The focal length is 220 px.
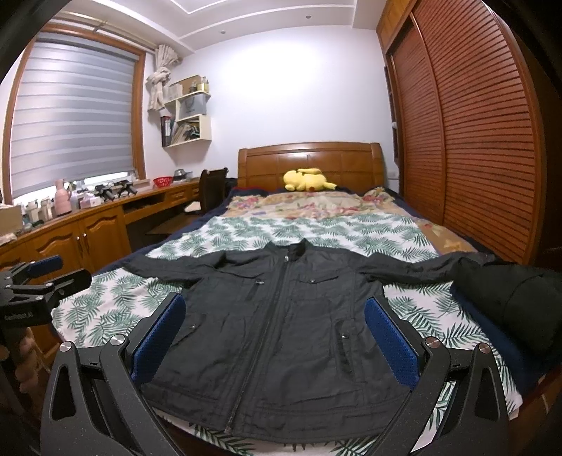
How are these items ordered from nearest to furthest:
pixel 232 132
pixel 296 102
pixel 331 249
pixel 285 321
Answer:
pixel 285 321 → pixel 331 249 → pixel 296 102 → pixel 232 132

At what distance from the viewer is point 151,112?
1.81 metres

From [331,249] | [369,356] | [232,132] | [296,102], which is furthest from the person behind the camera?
[232,132]

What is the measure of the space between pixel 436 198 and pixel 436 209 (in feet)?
0.23

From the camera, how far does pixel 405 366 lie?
6.2 cm

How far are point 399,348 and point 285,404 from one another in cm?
24.2

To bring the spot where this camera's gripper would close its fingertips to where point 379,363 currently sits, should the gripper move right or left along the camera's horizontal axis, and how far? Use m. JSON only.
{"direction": "right", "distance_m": 0.166}

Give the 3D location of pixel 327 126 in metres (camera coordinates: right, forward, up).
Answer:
(0.530, 1.939, 1.063)

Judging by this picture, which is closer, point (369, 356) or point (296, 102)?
point (369, 356)

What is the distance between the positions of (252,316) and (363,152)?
6.370 ft

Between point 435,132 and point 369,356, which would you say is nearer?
point 369,356

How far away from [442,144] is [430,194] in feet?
1.15

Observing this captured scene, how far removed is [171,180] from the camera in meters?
2.00

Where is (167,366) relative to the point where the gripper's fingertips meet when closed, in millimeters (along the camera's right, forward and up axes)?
(-180, 148, -185)

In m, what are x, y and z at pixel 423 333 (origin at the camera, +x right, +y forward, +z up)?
(0.291, 0.316, -0.197)

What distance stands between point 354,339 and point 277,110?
2.21 metres

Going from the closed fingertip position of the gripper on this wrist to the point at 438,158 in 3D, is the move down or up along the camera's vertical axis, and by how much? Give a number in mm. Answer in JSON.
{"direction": "up", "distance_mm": 460}

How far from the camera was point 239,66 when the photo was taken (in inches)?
74.21

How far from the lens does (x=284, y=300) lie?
506mm

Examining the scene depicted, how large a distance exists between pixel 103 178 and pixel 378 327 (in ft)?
6.94

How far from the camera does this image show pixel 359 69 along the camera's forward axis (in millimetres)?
1652

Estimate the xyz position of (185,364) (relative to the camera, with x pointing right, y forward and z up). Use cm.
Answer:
(-14.8, 28.8, -21.8)

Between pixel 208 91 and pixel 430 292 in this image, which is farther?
pixel 208 91

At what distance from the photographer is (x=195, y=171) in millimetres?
2360

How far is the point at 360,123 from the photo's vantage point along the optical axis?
1849 millimetres

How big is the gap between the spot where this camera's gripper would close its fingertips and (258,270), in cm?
54.1

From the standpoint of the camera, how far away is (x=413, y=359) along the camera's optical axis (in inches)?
2.29
